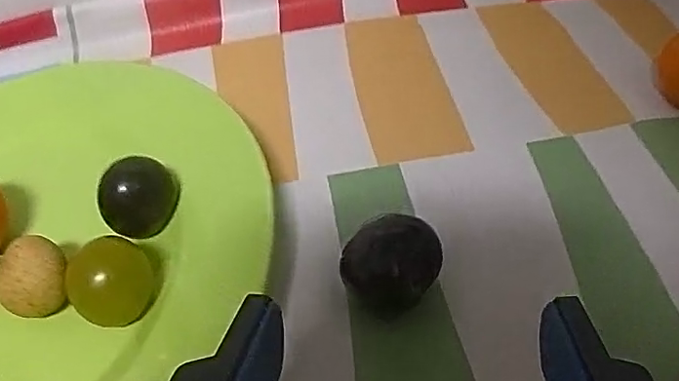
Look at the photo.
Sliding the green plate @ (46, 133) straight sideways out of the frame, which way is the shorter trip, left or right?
Left.
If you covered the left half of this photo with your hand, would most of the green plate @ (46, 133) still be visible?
No.
